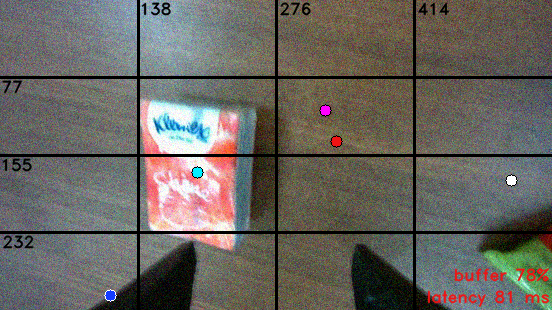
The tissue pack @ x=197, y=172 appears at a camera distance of 133 millimetres.
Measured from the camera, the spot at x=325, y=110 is 141 millimetres away.
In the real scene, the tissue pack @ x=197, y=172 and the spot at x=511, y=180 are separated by 151 millimetres, point to point.
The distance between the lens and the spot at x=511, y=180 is 134 millimetres.
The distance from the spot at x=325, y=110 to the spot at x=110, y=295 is 214 millimetres.
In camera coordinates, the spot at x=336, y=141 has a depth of 145 millimetres.
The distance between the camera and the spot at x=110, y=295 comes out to 215 millimetres.
